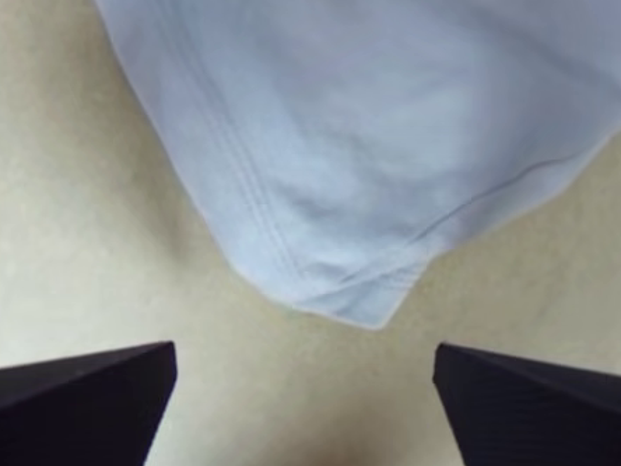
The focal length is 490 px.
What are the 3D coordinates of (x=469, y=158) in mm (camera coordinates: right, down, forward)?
(48, -22, 140)

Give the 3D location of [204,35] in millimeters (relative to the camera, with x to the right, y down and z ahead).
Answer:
(-26, -50, 113)

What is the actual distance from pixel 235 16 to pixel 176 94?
0.025 m

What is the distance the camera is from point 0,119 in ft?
0.351

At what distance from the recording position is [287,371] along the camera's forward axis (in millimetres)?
152

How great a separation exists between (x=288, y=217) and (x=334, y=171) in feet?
0.059

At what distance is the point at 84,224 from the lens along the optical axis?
122mm

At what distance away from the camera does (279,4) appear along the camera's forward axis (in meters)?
0.114

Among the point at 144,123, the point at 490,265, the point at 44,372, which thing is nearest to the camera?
the point at 44,372

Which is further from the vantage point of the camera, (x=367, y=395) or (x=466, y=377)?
(x=367, y=395)

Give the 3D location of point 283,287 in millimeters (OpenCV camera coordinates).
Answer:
(-8, 16, 141)

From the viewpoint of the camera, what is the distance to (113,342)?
0.136 metres

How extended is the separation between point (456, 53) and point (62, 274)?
13.0 cm

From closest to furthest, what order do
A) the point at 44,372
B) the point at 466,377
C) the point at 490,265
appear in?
the point at 44,372 → the point at 466,377 → the point at 490,265

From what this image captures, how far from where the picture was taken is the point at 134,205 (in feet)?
0.406

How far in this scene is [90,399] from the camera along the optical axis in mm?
70

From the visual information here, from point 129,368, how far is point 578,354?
0.605ft

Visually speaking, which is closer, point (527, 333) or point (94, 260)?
point (94, 260)

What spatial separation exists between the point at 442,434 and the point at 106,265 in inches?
5.65

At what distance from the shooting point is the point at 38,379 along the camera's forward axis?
6.2cm

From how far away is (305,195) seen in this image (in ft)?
0.437

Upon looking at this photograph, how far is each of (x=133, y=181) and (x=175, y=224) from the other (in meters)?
0.017

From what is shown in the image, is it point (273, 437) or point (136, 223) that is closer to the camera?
point (136, 223)
